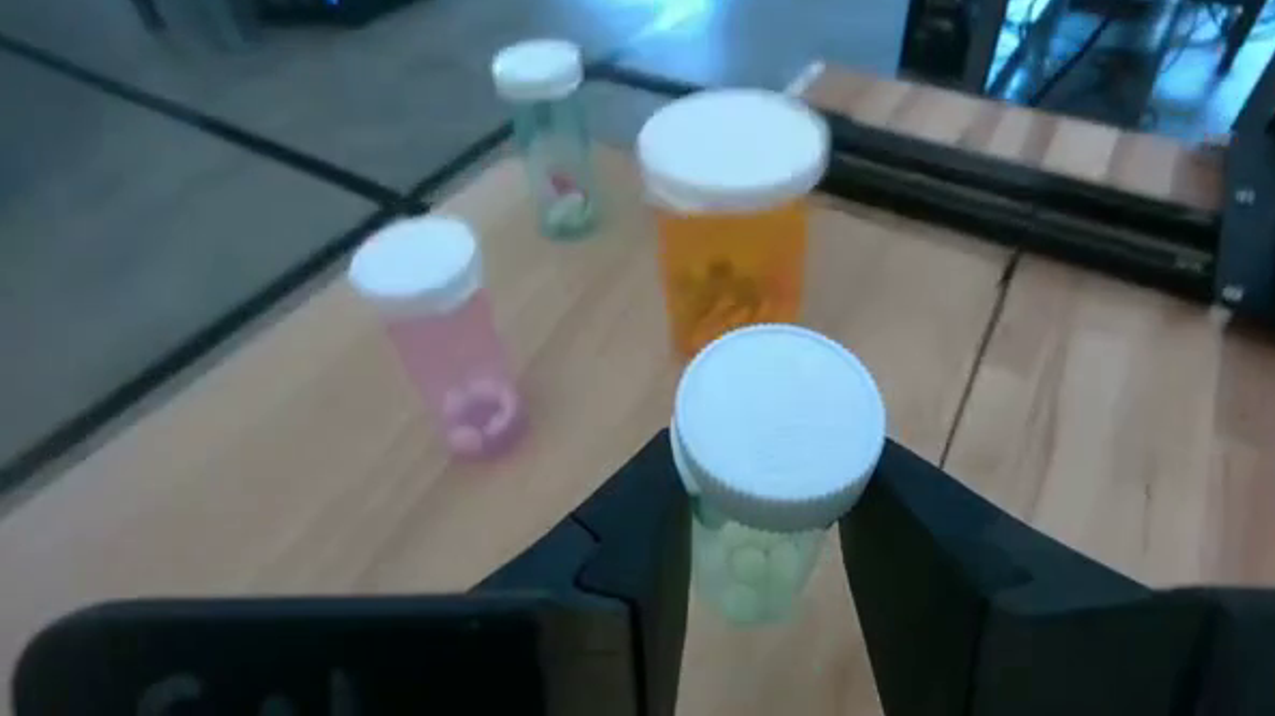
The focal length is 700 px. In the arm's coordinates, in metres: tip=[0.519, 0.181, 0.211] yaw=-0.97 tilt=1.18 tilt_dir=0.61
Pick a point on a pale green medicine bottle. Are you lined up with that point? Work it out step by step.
Pale green medicine bottle: at (757, 557)
Going straight down, the gripper lands at: (759, 458)
Error right in the image ≈ -0.001 m
Error up in the image ≈ -0.017 m
Image right, in the arm's axes = (cos(yaw), sin(yaw)) = (cos(-0.97), sin(-0.97)) = (0.565, -0.825)
Image up, in the arm's axes = (-sin(yaw), cos(yaw)) = (0.825, 0.565)
Move = error right × image right + error up × image up = -0.001 × (0.565, -0.825) + (-0.017) × (0.825, 0.565) = (-0.015, -0.009) m
New position = tip + move = (0.519, 0.181) + (-0.015, -0.009) = (0.504, 0.172) m
Length of the move = √((-0.015)² + (-0.009)²) = 0.017 m
Lined up (within 0.02 m)? 0.017 < 0.02, so yes
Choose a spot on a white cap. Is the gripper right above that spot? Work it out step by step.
White cap: at (779, 426)
Going straight down, the gripper lands at: (759, 458)
Error right in the image ≈ 0.002 m
Error up in the image ≈ -0.012 m (measured in the arm's xy plane; from this camera angle, the point appears above the landing spot)
Image right, in the arm's axes = (cos(yaw), sin(yaw)) = (cos(-0.97), sin(-0.97)) = (0.565, -0.825)
Image up, in the arm's axes = (-sin(yaw), cos(yaw)) = (0.825, 0.565)
Move = error right × image right + error up × image up = 0.002 × (0.565, -0.825) + (-0.012) × (0.825, 0.565) = (-0.009, -0.008) m
New position = tip + move = (0.519, 0.181) + (-0.009, -0.008) = (0.510, 0.173) m
Length of the move = √((-0.009)² + (-0.008)²) = 0.012 m
Lined up (within 0.02 m)? 0.012 < 0.02, so yes
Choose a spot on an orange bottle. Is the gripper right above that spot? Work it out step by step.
Orange bottle: at (732, 224)
Going straight down, the gripper lands at: (759, 458)
Error right in the image ≈ -0.001 m
Error up in the image ≈ 0.072 m
Image right, in the arm's axes = (cos(yaw), sin(yaw)) = (cos(-0.97), sin(-0.97)) = (0.565, -0.825)
Image up, in the arm's axes = (-sin(yaw), cos(yaw)) = (0.825, 0.565)
Move = error right × image right + error up × image up = -0.001 × (0.565, -0.825) + 0.072 × (0.825, 0.565) = (0.059, 0.042) m
New position = tip + move = (0.519, 0.181) + (0.059, 0.042) = (0.578, 0.223) m
Length of the move = √(0.059² + 0.042²) = 0.072 m
Lined up (within 0.02 m)? 0.072 ≥ 0.02, so no
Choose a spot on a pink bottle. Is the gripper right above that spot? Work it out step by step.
Pink bottle: at (448, 349)
Going straight down, the gripper lands at: (759, 458)
Error right in the image ≈ -0.066 m
Error up in the image ≈ 0.045 m
Image right, in the arm's axes = (cos(yaw), sin(yaw)) = (cos(-0.97), sin(-0.97)) = (0.565, -0.825)
Image up, in the arm's axes = (-sin(yaw), cos(yaw)) = (0.825, 0.565)
Move = error right × image right + error up × image up = -0.066 × (0.565, -0.825) + 0.045 × (0.825, 0.565) = (0.000, 0.080) m
New position = tip + move = (0.519, 0.181) + (0.000, 0.080) = (0.519, 0.261) m
Length of the move = √(0.000² + 0.080²) = 0.080 m
Lined up (within 0.02 m)? 0.080 ≥ 0.02, so no
